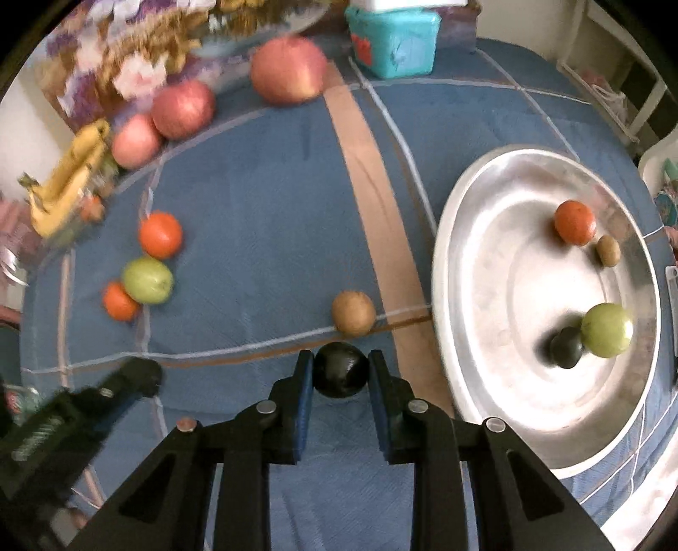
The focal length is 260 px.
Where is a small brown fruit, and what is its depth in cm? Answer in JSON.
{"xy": [354, 314], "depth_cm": 13.6}
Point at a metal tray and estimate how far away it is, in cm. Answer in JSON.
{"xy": [509, 284], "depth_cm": 14.6}
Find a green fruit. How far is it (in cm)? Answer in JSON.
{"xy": [147, 278], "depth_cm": 15.3}
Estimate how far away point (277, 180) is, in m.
0.18
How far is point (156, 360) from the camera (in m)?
0.17
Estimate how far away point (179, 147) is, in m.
0.21
